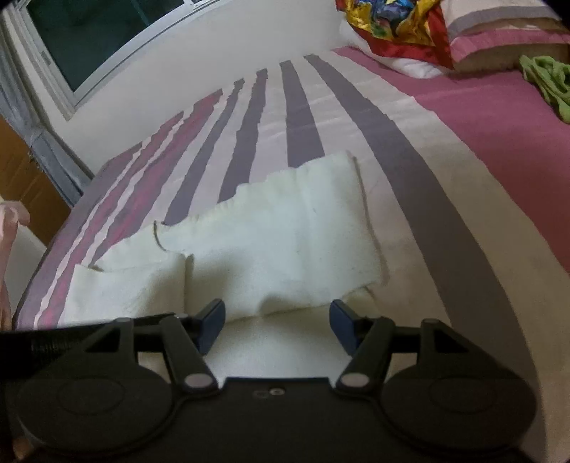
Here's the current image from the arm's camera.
Distance of the point at (360, 62) from the lens in inches? Round it. Reply in plain English. 22 inches from the camera.
Distance of the point at (72, 200) from the lens in inches? Round it. Reply in plain English. 45 inches from the camera.
Distance of the point at (315, 202) from the lens in inches? Round it. Reply in plain English. 10 inches from the camera.
Distance of the point at (370, 286) from the lens in inches? Round it. Reply in plain English. 7 inches from the camera.
Distance of the point at (302, 92) from the lens in inches? Round it. Reply in plain English. 21 inches from the camera.
